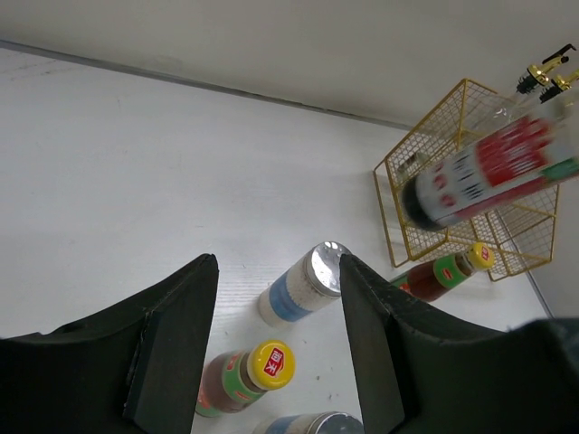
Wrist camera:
Q1. What depth does the camera see the jar at 238,377 at? No need to be exact.
A1. From the lens, the jar at 238,377 is about 26cm away.

Q2. What direction, left or right, puts the gripper in line with the jar at 238,377?
A2. From the hand's current position, the jar at 238,377 is to the left.

